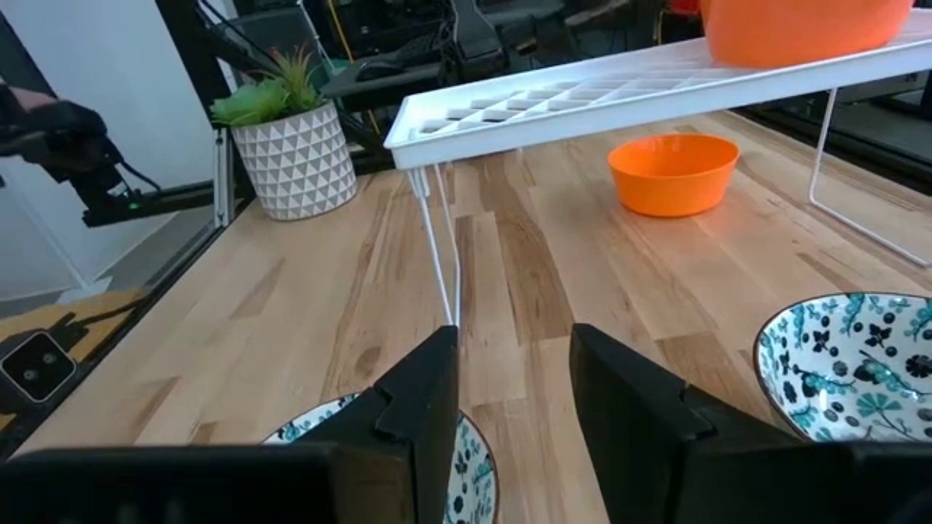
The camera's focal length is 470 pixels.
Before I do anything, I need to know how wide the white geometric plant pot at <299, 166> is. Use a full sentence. Width-wise, the white geometric plant pot at <299, 166> comes in at 5.0 inches.
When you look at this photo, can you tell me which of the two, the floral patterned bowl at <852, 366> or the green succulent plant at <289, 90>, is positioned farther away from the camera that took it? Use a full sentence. Of the floral patterned bowl at <852, 366> and the green succulent plant at <289, 90>, the camera is farther from the green succulent plant.
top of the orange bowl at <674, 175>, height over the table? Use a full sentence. Measured up from the table, the highest point of the orange bowl at <674, 175> is at 1.9 inches.
